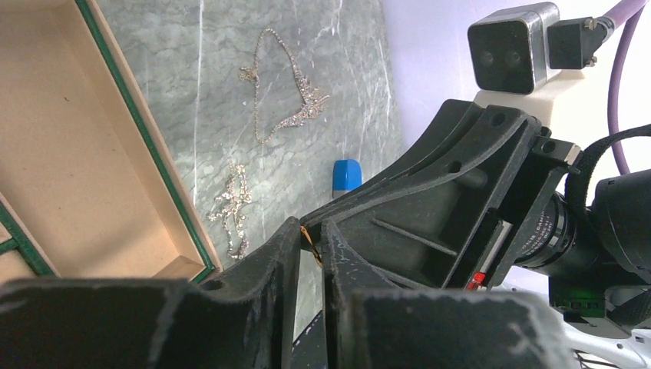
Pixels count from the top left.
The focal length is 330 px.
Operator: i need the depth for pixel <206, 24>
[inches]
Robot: roughly 10.6 inches
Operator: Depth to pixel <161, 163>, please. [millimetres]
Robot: roughly 175 millimetres
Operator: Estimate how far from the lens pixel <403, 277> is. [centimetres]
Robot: roughly 16.6 centimetres
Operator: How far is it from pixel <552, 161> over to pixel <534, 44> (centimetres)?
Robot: roughly 6.1 centimetres
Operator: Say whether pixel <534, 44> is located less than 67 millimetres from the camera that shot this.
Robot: no
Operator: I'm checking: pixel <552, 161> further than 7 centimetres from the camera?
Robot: yes
